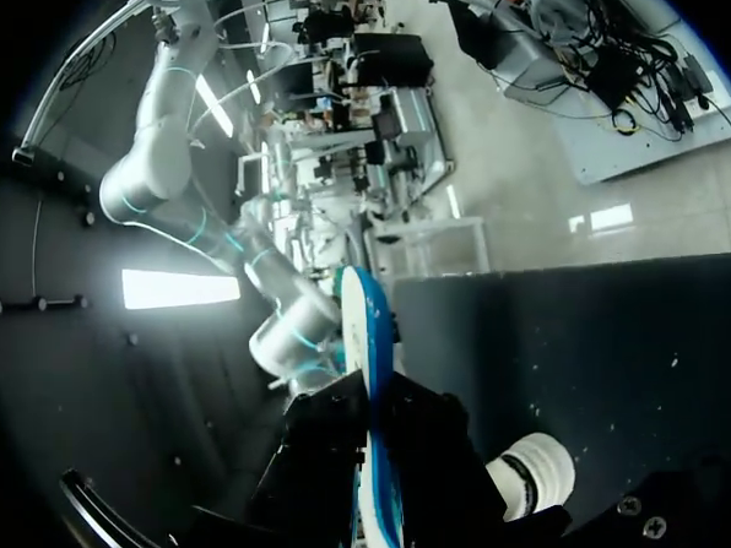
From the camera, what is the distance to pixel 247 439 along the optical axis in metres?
3.338

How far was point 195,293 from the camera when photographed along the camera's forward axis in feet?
6.869

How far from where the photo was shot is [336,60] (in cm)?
158.8

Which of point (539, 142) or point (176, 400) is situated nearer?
point (539, 142)

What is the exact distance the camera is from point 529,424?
0.173 meters

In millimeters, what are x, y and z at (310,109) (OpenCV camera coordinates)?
(-481, -1421, 1883)

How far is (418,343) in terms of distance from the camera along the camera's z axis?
53.6 centimetres

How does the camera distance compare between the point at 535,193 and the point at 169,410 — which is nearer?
the point at 535,193

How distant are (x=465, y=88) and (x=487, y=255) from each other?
1.020 meters

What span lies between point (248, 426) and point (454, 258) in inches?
166.52

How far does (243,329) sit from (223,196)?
228.8 centimetres

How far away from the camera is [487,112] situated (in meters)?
1.047

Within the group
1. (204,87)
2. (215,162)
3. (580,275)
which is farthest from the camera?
(215,162)

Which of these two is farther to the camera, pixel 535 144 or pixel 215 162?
pixel 215 162

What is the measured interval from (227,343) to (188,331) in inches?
37.50

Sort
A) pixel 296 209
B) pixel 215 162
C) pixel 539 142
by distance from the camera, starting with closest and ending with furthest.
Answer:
pixel 539 142 < pixel 296 209 < pixel 215 162

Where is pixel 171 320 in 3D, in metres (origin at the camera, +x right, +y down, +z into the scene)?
(-2.275, 0.524, 2.365)

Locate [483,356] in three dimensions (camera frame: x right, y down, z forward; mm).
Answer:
(134, 93, 262)

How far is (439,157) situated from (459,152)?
174 millimetres

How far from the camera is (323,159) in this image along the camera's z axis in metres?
3.390

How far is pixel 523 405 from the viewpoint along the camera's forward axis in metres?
0.186

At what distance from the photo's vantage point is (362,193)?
3.464 metres

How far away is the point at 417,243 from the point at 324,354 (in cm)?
212.4
